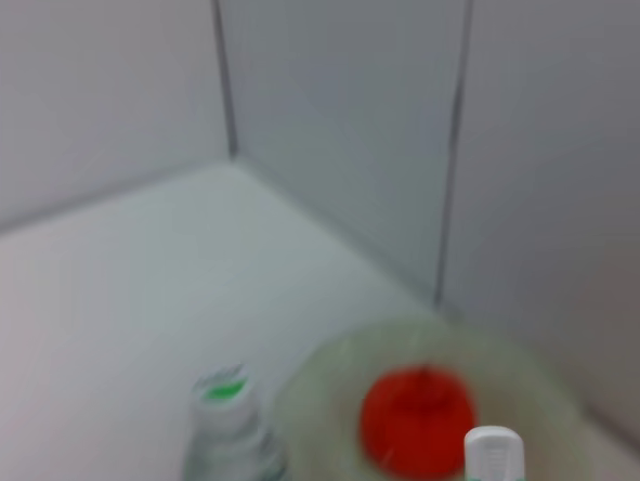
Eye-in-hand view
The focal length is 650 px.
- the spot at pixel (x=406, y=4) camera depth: 520 mm
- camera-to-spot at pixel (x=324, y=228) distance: 763 mm
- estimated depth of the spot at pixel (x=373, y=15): 558 mm
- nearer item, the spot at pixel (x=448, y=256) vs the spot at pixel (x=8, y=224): the spot at pixel (x=448, y=256)
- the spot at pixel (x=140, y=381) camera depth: 588 mm
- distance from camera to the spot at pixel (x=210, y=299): 682 mm
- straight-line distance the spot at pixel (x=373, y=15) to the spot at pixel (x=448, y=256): 219 mm
